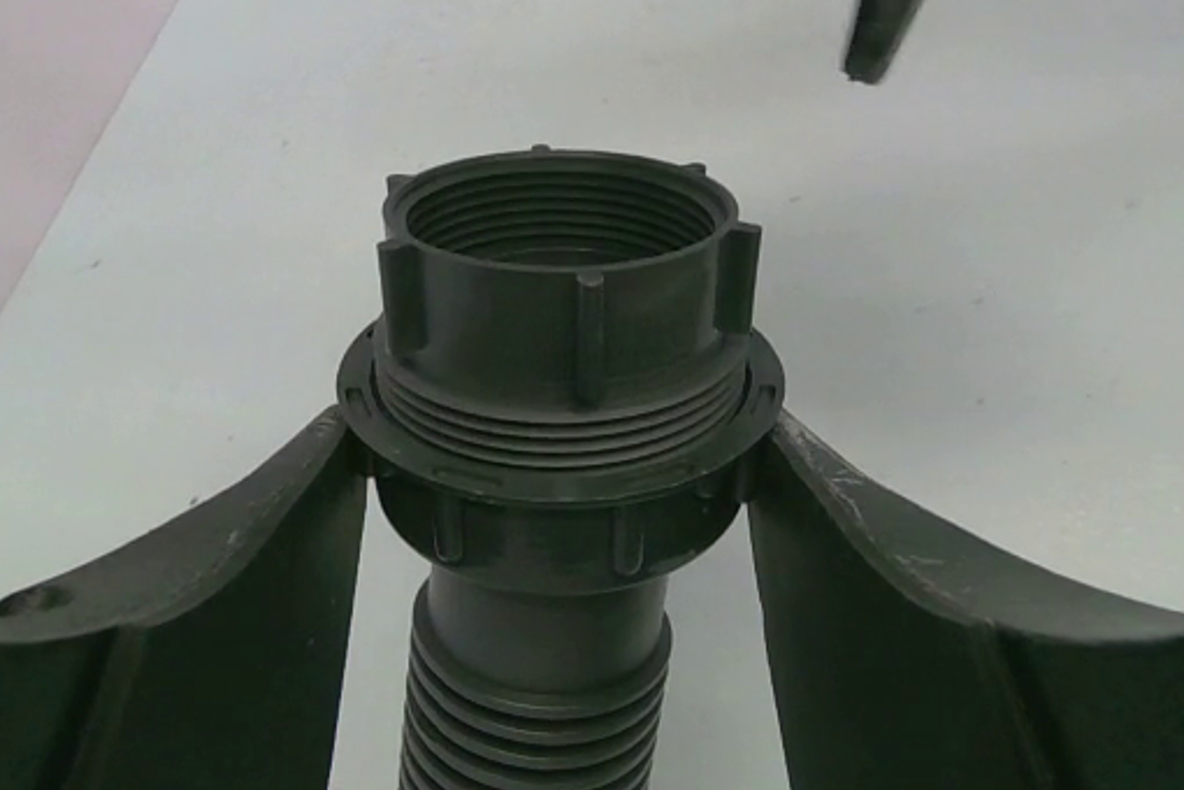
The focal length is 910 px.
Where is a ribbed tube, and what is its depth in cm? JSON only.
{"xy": [507, 772], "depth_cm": 14.0}
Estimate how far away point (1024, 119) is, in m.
0.360
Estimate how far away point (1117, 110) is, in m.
0.347
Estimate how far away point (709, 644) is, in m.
0.306
